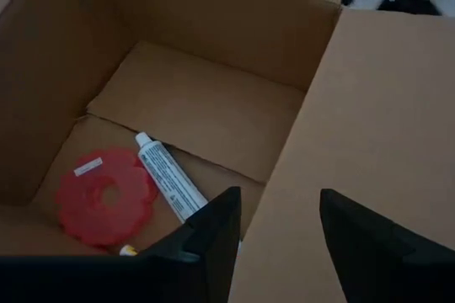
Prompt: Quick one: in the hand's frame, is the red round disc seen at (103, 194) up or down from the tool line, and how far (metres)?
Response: down 0.106 m

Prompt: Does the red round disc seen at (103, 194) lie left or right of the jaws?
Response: left

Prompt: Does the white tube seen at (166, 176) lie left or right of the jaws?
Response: left

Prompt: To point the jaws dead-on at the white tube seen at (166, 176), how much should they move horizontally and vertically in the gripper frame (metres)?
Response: left 0.119 m / down 0.081 m

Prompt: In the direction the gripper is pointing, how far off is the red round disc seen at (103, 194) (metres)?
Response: ~0.203 m

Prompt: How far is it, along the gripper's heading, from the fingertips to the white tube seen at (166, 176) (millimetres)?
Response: ~202 mm

